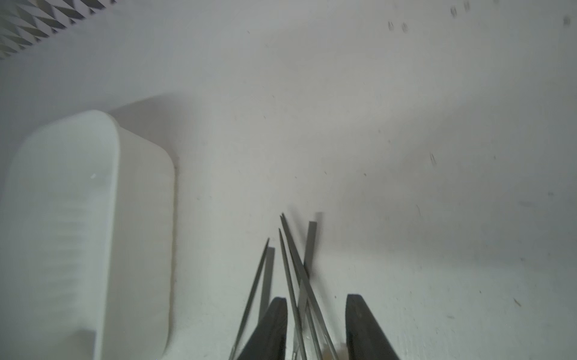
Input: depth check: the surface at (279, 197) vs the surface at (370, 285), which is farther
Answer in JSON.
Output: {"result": "surface at (279, 197)"}
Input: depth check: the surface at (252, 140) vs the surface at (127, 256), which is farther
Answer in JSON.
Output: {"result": "surface at (252, 140)"}
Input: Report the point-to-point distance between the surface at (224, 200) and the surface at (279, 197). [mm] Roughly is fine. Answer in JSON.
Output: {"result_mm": 60}
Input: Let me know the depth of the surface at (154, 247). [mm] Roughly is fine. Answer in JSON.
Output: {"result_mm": 183}
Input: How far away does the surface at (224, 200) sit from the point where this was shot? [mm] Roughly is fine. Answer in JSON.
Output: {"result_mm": 205}
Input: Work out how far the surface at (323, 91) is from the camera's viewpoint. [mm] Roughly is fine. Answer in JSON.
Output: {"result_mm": 201}
